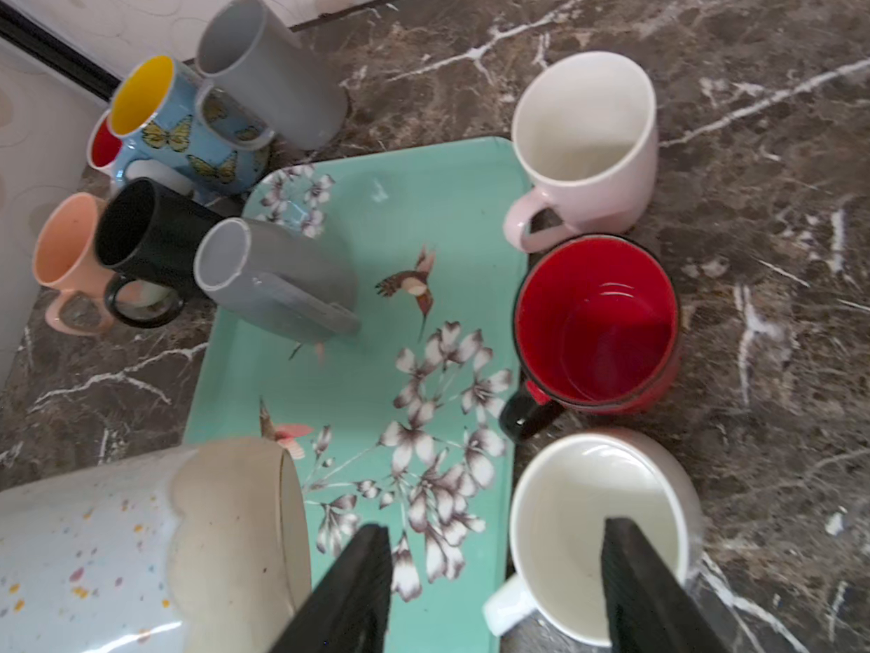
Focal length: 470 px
the tray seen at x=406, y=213 distance from fingertips (centimetres) = 34.8
the grey mug seen at x=252, y=61 distance from fingertips (centimetres) = 42.4
the white mug seen at x=606, y=472 distance from fingertips (centimetres) = 14.4
the handle seen at x=532, y=204 distance from fingertips (centimetres) = 20.3
